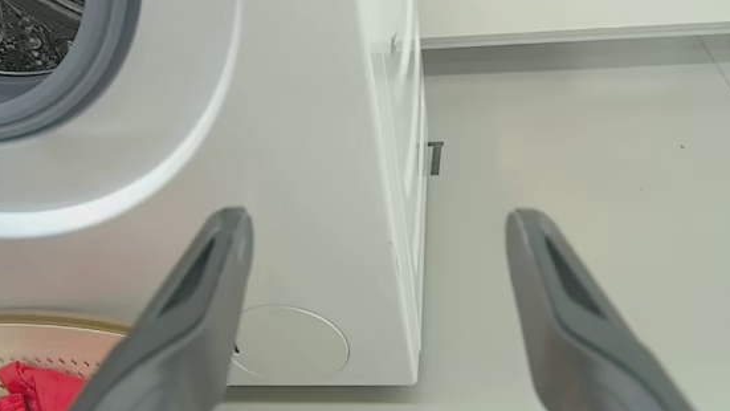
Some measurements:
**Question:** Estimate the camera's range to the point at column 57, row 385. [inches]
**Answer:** Somewhere near 20 in.

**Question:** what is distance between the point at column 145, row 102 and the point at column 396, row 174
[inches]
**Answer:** My estimate is 7 in.

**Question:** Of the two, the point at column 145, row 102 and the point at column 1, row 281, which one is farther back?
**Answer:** The point at column 1, row 281, I'd say.

